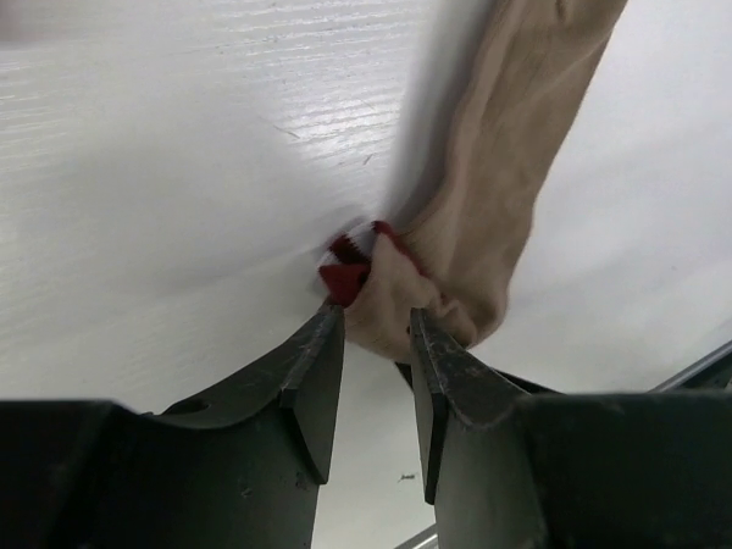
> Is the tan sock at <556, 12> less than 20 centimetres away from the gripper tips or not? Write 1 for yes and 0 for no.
1
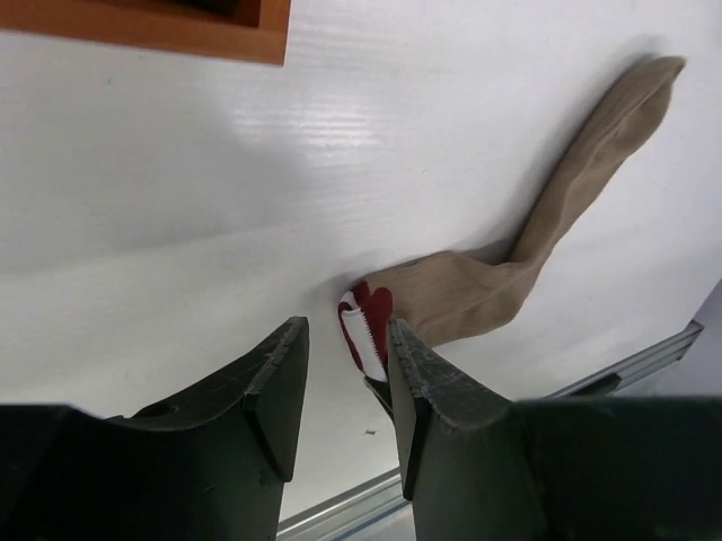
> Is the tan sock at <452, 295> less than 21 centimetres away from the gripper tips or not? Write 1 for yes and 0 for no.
1
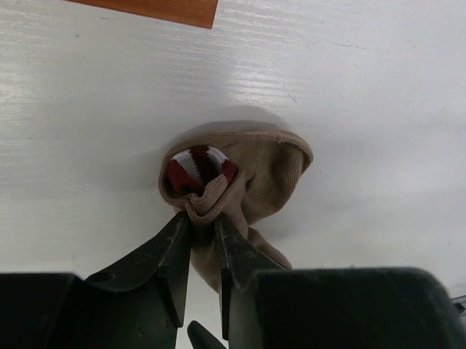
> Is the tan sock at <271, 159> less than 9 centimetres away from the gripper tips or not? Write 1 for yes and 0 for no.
1
